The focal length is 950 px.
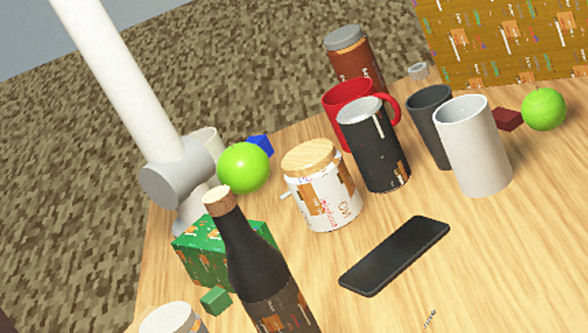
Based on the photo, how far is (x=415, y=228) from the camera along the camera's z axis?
116.8 cm

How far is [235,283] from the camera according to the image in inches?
38.09

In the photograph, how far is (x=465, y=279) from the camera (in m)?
1.05

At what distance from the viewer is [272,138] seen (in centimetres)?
161.3

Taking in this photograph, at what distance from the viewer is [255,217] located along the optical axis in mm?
1390

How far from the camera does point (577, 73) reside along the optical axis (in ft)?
4.41

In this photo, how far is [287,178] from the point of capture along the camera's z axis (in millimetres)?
1249

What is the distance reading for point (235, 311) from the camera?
1195 millimetres

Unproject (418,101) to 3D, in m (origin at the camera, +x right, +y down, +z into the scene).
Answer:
(0.168, -0.088, 1.276)

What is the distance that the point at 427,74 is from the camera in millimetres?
1568
